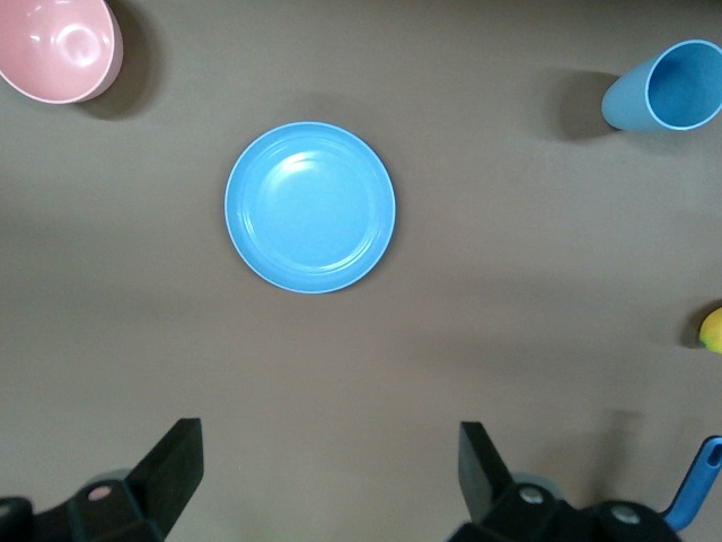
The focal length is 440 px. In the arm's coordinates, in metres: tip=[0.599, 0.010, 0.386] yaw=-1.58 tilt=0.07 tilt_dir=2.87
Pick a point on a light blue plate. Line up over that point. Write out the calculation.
Light blue plate: pixel (310, 207)
Going straight down, the gripper lands at: (357, 265)
Gap right in the picture ≈ -0.056 m
Gap up in the picture ≈ 0.070 m
Picture right, in the arm's axes = (cos(yaw), sin(yaw)) = (cos(-1.58), sin(-1.58)) = (-0.009, -1.000)
Picture up, in the arm's axes = (-sin(yaw), cos(yaw)) = (1.000, -0.009)
Move = gap right × picture right + gap up × picture up = -0.056 × (-0.009, -1.000) + 0.070 × (1.000, -0.009) = (0.071, 0.055) m
Target = tip + move = (0.599, 0.010) + (0.071, 0.055) = (0.670, 0.065) m
Length of the move = √(0.071² + 0.055²) = 0.090 m
Lined up to begin with (within 0.02 m)? 0.090 ≥ 0.02, so no
